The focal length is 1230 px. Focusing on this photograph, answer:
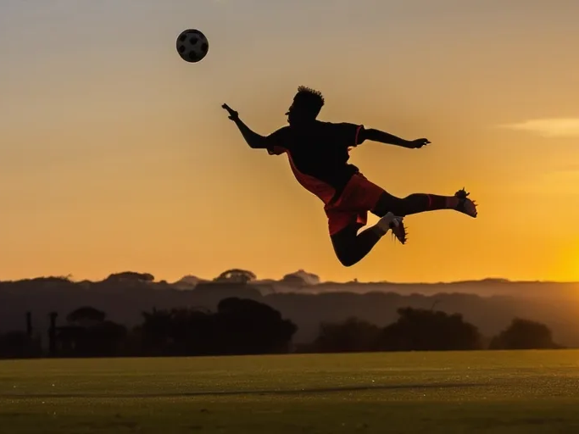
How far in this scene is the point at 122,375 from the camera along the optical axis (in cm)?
3465

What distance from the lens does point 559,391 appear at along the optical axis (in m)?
24.8

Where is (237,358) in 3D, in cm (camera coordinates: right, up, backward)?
(-195, -536, -4645)

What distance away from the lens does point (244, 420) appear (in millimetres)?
20076

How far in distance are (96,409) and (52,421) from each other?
2.03 metres

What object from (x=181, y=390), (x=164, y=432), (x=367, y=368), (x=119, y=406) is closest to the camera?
(x=164, y=432)

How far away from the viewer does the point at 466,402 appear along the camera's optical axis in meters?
22.8

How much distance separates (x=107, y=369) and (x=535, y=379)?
52.8 ft

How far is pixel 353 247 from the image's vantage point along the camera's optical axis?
21.6 metres

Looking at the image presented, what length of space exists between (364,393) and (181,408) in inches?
175

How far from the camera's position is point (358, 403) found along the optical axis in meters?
22.9

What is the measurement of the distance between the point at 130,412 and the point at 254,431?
4189 millimetres

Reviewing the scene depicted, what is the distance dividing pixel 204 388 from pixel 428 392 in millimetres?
5453

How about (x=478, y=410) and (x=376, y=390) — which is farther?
(x=376, y=390)

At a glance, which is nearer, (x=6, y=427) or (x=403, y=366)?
(x=6, y=427)

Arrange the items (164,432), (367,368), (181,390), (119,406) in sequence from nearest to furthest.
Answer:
(164,432) → (119,406) → (181,390) → (367,368)

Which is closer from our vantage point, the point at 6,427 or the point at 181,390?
the point at 6,427

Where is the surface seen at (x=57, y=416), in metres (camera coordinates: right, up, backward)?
(-4.03, -3.46, -21.42)

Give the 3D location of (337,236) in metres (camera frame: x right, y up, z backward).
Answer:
(0.86, -0.34, -21.83)

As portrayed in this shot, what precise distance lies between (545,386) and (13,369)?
2052 cm

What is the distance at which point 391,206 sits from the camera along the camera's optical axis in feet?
72.7

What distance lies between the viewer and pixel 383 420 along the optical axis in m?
19.8

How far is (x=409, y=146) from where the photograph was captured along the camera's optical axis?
68.8ft
